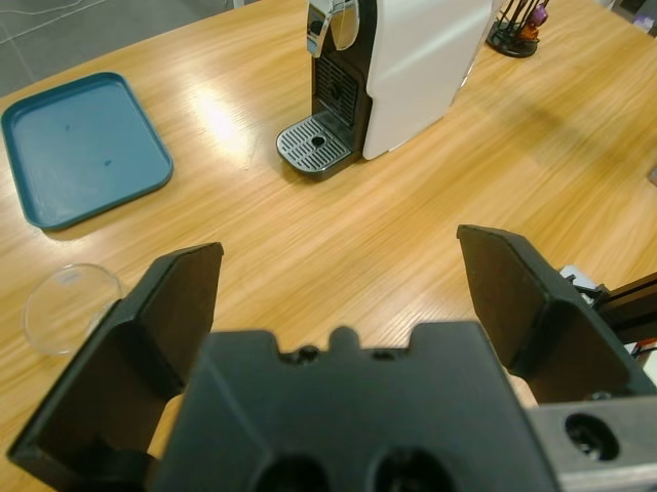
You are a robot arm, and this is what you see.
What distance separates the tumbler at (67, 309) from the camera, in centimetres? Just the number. 30.7
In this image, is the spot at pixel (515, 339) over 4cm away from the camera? Yes.
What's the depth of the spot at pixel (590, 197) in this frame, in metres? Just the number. 0.435
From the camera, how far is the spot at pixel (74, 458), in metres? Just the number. 0.056
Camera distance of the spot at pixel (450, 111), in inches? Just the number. 19.1
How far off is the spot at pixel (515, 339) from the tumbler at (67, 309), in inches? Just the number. 15.5
